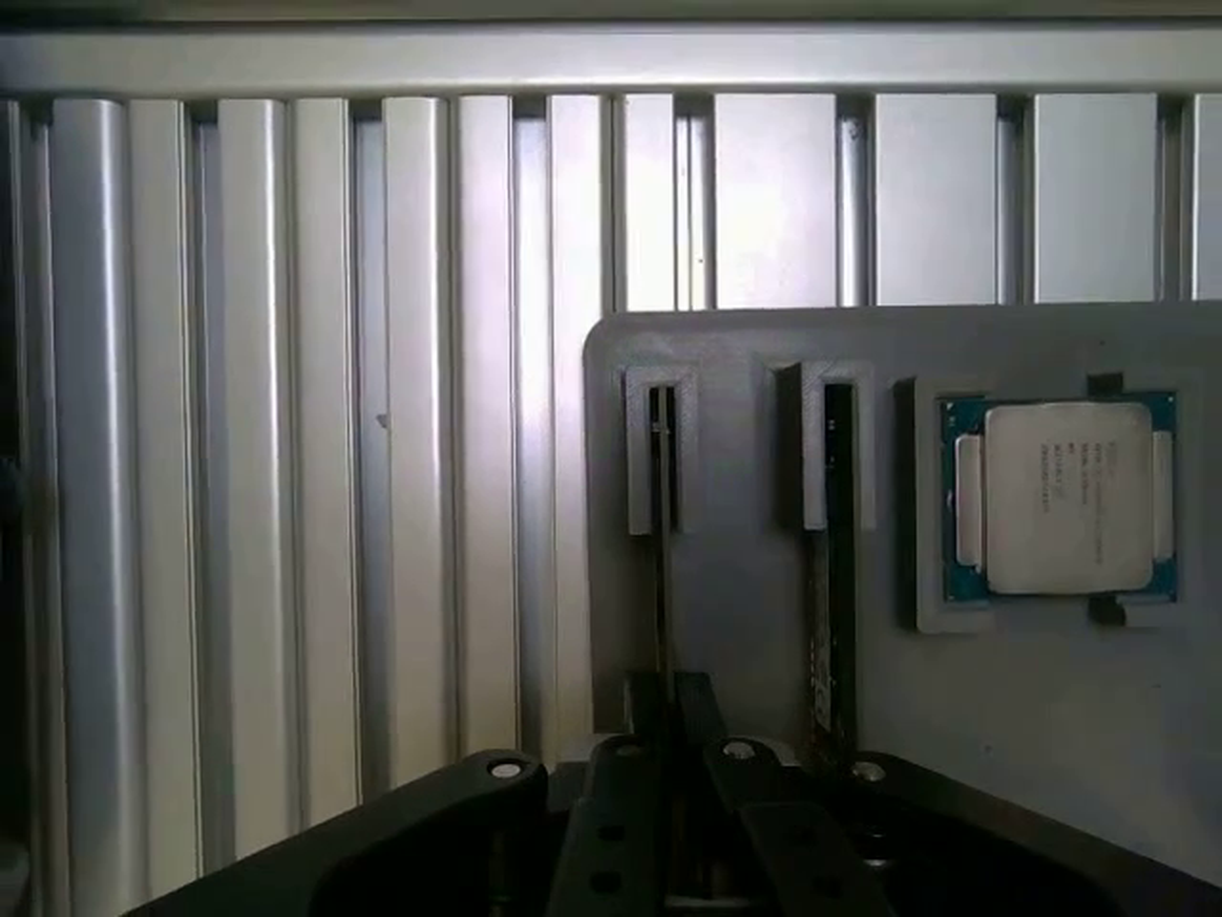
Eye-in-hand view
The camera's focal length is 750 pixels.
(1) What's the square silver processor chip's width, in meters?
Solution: about 0.037 m
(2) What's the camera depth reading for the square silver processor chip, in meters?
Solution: about 0.163 m
